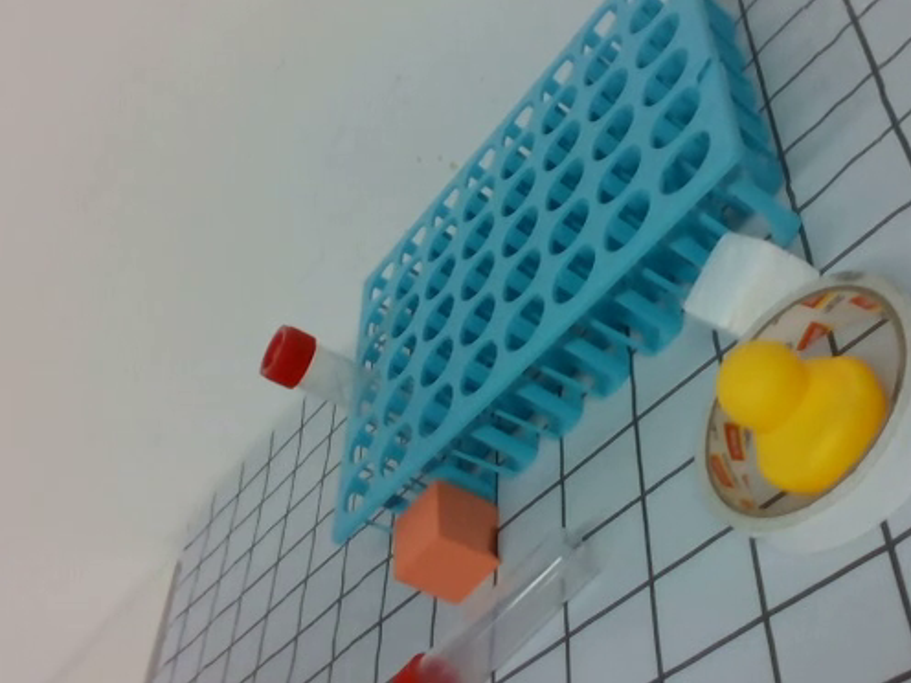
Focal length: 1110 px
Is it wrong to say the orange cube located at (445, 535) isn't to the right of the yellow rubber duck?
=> no
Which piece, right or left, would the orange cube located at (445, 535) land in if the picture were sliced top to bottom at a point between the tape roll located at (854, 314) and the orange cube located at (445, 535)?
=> left
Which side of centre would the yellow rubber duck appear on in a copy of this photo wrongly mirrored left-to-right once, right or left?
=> left
